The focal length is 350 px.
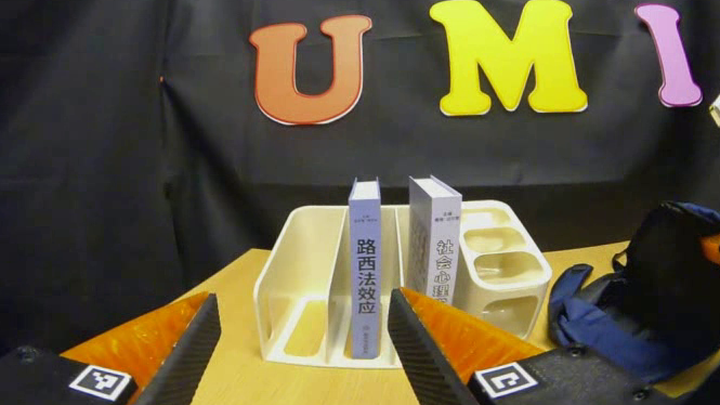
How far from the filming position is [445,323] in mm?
126

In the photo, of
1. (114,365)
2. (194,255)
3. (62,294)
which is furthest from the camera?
(194,255)

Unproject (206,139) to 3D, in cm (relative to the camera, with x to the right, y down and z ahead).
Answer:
(-38.7, -17.5, 78.9)

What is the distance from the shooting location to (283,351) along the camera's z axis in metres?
0.390

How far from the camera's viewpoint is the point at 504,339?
107mm

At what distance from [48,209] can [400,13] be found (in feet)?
3.157

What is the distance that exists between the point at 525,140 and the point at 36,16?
3.802ft

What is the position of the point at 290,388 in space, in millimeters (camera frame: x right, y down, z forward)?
(-65, 238, 324)

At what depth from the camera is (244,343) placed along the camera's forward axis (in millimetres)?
401

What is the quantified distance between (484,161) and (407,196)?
0.186 m

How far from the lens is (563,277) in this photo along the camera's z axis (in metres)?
0.552

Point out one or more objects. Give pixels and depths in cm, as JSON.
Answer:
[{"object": "books", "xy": [365, 268], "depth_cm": 35.2}]

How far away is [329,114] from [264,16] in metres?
0.348

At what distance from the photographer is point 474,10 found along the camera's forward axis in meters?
0.621

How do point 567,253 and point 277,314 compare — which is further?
point 567,253

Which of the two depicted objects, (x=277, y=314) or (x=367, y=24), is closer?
(x=277, y=314)

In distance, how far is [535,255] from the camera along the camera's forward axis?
1.232 ft

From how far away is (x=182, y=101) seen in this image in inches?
29.95
